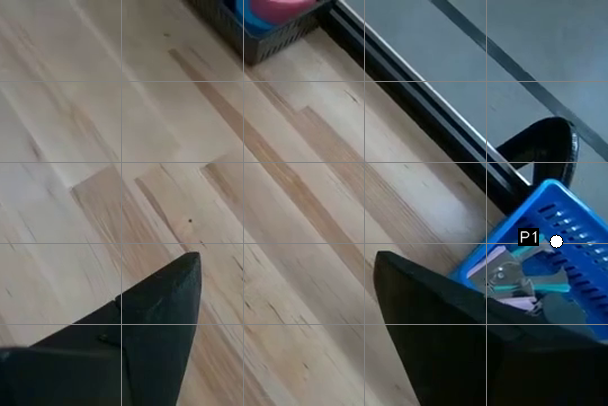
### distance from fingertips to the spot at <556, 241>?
27cm

